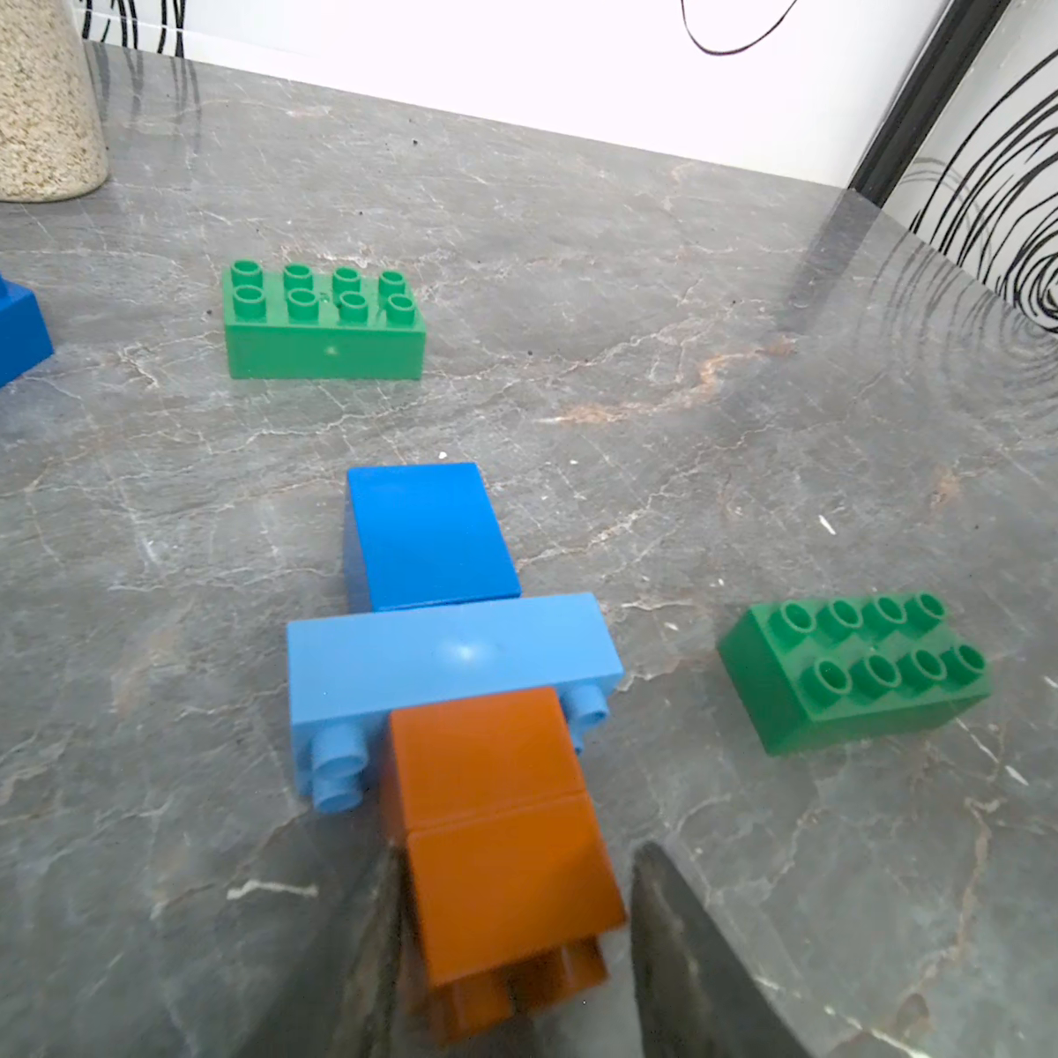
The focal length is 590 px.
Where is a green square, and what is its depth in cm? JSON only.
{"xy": [845, 670], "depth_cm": 14.5}
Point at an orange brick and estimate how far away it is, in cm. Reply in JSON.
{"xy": [480, 755], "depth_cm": 10.1}
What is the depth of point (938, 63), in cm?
53.0
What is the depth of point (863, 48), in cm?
52.7
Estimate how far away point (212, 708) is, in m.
0.127
